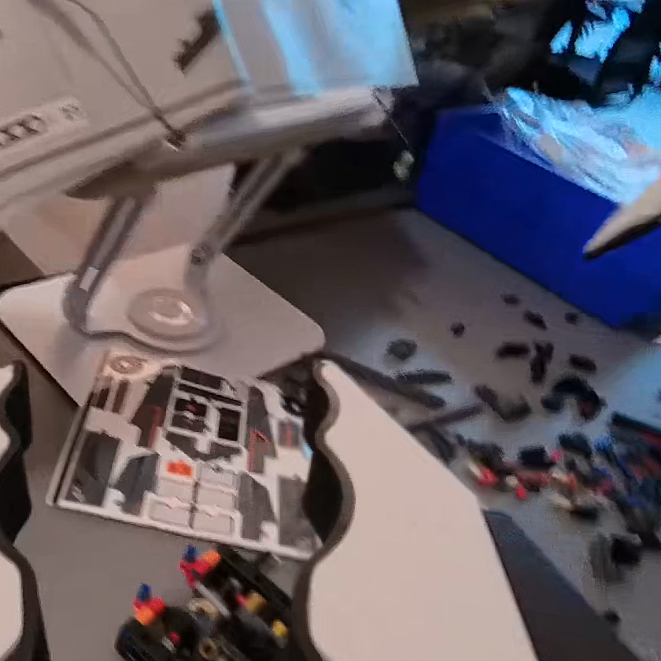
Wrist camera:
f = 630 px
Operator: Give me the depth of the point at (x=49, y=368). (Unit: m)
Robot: 0.396m.
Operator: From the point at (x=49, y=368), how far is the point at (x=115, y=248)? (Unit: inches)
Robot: 3.7in.
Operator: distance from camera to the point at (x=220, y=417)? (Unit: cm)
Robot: 41.8cm.
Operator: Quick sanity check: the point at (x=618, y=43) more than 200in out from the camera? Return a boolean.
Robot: False
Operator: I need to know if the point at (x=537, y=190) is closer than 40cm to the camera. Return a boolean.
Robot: False
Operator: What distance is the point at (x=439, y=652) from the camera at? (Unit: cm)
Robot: 7.1cm.
